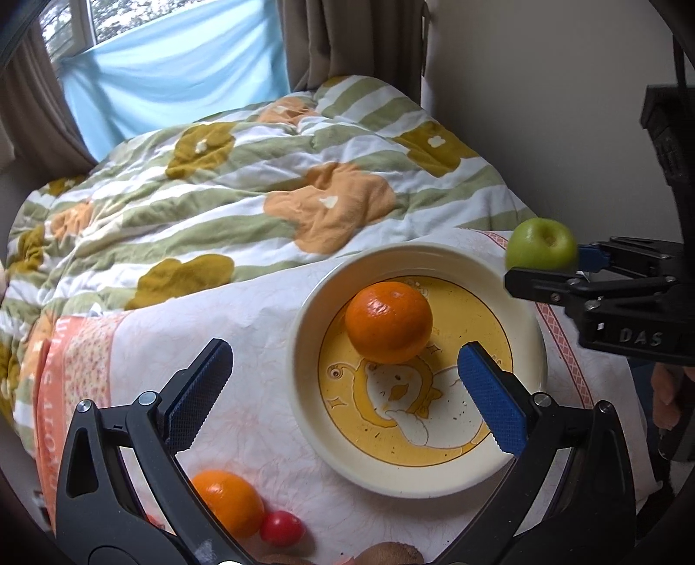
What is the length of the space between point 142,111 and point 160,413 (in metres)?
1.47

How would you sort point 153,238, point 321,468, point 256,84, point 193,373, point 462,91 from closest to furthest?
point 193,373, point 321,468, point 153,238, point 462,91, point 256,84

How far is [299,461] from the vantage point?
15.5cm

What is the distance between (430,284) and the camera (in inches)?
9.11

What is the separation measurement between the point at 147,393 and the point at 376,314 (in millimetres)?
135

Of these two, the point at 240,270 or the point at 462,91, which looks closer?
the point at 240,270

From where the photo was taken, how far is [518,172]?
72.4 cm

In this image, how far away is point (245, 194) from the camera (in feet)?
1.92

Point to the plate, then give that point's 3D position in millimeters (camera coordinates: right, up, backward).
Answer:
(536, 347), at (152, -65, -167)

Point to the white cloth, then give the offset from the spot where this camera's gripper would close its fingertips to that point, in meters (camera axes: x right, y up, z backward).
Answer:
(243, 304), offset (-0.095, -0.001, -0.105)

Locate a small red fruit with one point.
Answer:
[281,527]

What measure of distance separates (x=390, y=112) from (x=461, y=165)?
335 millimetres

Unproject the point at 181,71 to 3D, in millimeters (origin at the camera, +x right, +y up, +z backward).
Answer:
(-762, 899, -805)

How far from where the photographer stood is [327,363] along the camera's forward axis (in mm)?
194

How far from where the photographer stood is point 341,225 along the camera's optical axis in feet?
1.70

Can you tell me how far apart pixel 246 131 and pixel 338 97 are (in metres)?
0.38

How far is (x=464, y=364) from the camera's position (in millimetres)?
98

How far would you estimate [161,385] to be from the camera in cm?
18.2

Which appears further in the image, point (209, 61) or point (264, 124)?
point (209, 61)

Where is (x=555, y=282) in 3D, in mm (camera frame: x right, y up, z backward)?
(108, -8, -107)
